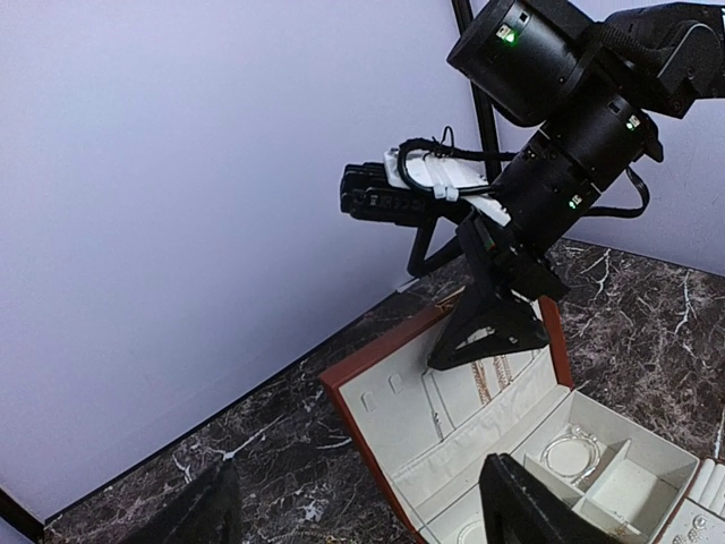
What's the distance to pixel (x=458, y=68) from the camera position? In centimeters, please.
I'd estimate 18 cm.
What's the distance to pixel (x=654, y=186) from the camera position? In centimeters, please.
I'd estimate 58 cm.
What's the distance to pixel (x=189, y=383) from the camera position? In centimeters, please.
I'd estimate 55 cm.
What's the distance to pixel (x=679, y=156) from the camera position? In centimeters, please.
I'd estimate 52 cm.
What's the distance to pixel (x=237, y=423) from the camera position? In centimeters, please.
I'd estimate 54 cm.
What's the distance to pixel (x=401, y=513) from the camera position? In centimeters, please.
I'd estimate 29 cm.
